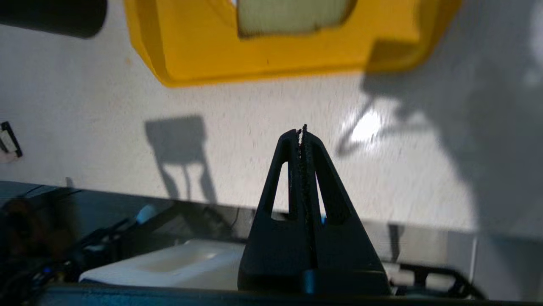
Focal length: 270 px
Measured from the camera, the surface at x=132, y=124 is 47.0 cm away.
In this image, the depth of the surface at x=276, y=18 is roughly 31.3 cm.
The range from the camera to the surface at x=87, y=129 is 51.5 cm.
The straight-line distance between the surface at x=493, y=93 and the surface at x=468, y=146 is 5.9 cm.
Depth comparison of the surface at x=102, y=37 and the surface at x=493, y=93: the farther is the surface at x=102, y=37.
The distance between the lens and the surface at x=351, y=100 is 33.3 cm.
